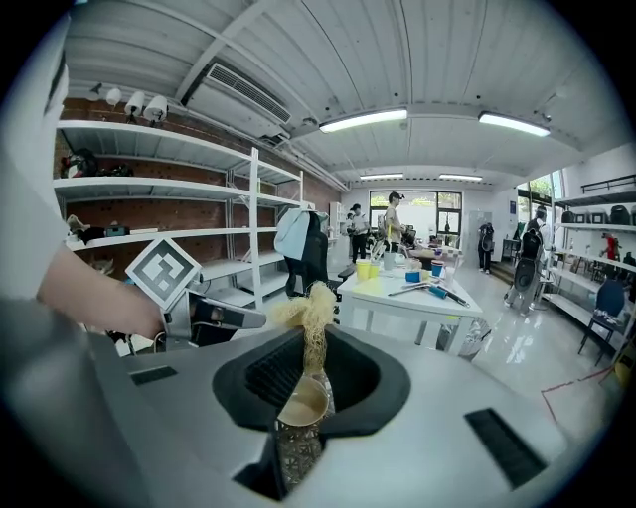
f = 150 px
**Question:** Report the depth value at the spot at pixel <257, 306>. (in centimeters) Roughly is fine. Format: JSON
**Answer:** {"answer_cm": 178}

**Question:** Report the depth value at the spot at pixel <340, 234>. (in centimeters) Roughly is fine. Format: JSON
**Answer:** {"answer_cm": 480}

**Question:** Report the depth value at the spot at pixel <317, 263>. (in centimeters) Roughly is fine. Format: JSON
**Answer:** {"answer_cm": 111}

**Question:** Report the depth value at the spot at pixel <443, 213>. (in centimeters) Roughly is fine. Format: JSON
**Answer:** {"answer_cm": 385}

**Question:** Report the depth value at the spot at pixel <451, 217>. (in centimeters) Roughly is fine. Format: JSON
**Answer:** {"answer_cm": 374}

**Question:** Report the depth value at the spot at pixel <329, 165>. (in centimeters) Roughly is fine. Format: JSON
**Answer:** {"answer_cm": 399}

